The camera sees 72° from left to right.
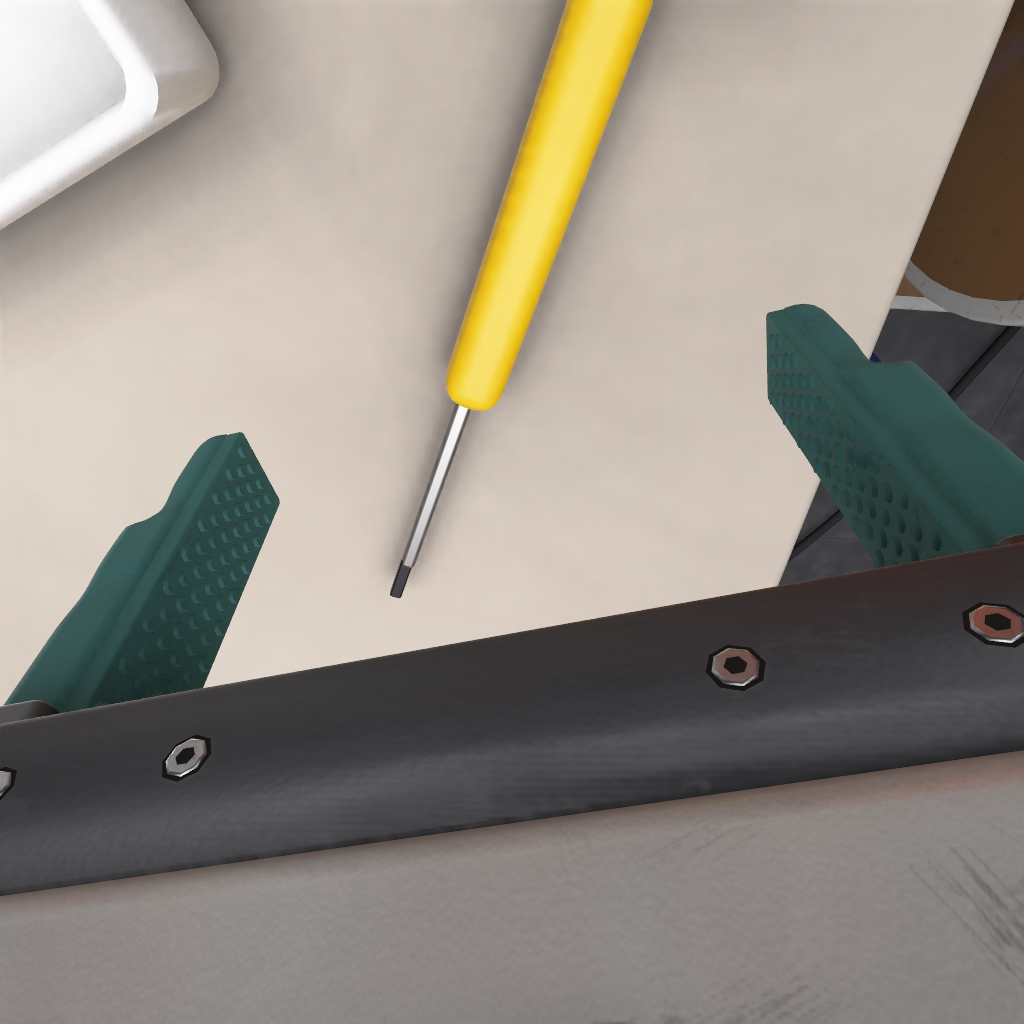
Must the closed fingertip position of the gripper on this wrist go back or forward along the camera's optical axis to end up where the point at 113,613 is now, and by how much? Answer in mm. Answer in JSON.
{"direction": "back", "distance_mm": 43}

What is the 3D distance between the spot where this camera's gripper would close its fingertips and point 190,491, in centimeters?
6.4

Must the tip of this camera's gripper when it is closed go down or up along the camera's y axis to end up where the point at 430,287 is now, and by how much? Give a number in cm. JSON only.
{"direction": "up", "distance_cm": 5.3}

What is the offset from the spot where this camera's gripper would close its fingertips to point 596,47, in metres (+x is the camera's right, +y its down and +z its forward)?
(0.023, -0.094, 0.022)

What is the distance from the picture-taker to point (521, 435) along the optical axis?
10.46 inches

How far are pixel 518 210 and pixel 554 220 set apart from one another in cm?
1.1

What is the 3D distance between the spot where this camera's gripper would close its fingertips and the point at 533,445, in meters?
0.118

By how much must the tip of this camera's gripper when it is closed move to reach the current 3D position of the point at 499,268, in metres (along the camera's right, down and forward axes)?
(-0.002, -0.051, 0.055)

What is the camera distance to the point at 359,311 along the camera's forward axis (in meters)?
0.235

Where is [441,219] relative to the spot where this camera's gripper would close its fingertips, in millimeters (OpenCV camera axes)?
(-20, -70, 67)

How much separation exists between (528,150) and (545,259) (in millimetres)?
29

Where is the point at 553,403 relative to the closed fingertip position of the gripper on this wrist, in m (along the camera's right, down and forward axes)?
(0.017, -0.019, 0.106)

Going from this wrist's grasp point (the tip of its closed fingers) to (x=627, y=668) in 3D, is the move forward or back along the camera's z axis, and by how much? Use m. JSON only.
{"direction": "back", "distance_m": 0.090}

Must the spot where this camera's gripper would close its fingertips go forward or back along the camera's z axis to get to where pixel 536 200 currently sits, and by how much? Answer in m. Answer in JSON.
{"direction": "forward", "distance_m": 0.043}

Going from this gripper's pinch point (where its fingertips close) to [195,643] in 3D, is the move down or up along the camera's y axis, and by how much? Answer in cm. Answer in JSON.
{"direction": "down", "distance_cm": 4.3}

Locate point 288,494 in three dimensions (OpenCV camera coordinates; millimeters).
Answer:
(-89, -7, 280)

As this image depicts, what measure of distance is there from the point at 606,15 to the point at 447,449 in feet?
0.446

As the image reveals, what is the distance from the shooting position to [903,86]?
19.9cm

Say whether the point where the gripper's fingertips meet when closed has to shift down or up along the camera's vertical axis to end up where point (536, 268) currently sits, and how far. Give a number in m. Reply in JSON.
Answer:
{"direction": "up", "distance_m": 0.051}

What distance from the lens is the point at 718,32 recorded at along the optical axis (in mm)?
190
